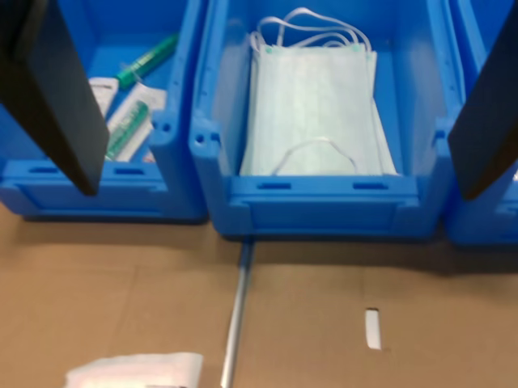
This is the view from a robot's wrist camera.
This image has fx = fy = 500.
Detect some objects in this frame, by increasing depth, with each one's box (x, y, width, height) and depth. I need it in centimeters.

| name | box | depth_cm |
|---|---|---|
| white package | [65, 352, 138, 36] | 26.2 |
| blue plastic bin | [445, 0, 73, 245] | 29.9 |
| blue plastic bin | [0, 0, 207, 222] | 33.2 |
| blue plastic bin | [189, 0, 275, 238] | 33.7 |
| face mask | [241, 9, 154, 166] | 41.0 |
| white package | [142, 150, 14, 13] | 41.6 |
| white package | [89, 78, 30, 39] | 44.9 |
| white package | [108, 83, 59, 79] | 44.9 |

